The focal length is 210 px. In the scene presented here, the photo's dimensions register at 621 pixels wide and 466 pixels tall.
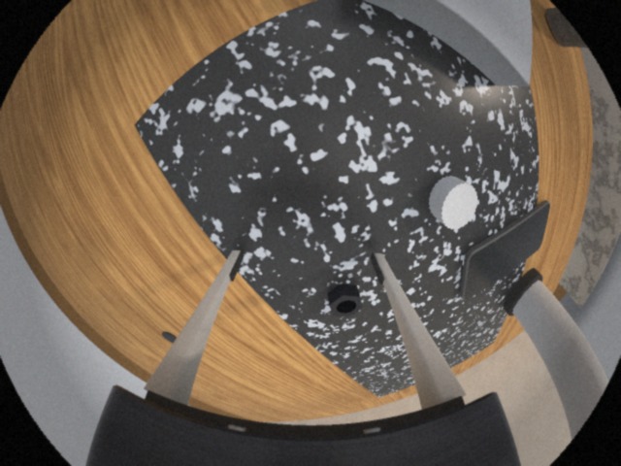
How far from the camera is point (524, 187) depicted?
4.91 inches

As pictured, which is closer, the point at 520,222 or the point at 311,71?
the point at 311,71

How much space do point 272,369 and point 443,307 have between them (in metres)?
0.241

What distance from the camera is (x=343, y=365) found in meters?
0.245

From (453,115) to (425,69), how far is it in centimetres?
3.6

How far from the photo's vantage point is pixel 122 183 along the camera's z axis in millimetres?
112

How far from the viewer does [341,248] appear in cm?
14.6

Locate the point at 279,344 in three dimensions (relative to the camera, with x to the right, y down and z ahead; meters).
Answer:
(-0.035, 0.126, 0.211)

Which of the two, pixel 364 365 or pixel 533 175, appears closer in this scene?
pixel 533 175

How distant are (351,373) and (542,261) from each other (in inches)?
14.88

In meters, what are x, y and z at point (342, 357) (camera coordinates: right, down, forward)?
(0.040, 0.160, 0.232)

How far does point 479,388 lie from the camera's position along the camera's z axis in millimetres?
324

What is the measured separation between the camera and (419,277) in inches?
6.56

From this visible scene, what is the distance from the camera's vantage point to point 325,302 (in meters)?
0.174

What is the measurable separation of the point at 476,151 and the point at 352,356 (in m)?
0.261

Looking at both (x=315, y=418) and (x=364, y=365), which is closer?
(x=364, y=365)

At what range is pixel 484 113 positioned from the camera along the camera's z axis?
0.096 metres
